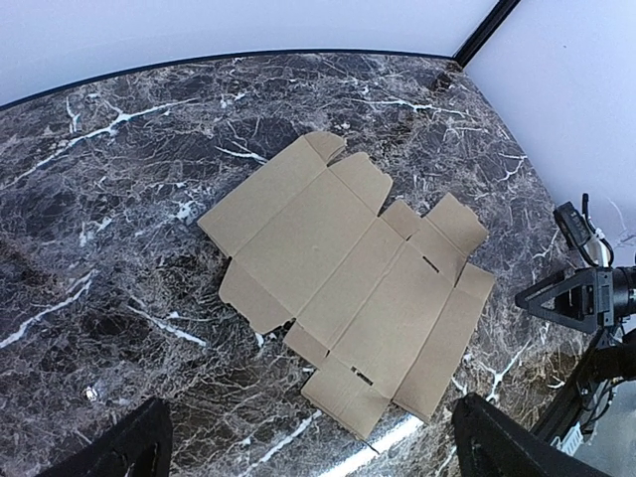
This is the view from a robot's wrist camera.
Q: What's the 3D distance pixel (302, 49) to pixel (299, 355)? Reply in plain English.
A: In the real scene, pixel (302, 49) and pixel (299, 355) are separated by 0.511 m, point to point.
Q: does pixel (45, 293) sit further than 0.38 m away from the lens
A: No.
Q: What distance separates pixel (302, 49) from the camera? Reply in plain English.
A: Pixel (302, 49) has a depth from the camera of 0.552 m.
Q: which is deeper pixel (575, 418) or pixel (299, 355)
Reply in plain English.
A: When pixel (575, 418) and pixel (299, 355) are compared by camera distance, the farther is pixel (575, 418).
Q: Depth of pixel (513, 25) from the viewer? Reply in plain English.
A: The z-distance from the camera to pixel (513, 25) is 0.608 m.
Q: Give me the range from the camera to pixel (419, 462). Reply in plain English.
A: The camera is separated from pixel (419, 462) by 0.317 m.
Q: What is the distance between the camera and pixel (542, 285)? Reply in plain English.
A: In this image, the depth of pixel (542, 285) is roughly 0.362 m.
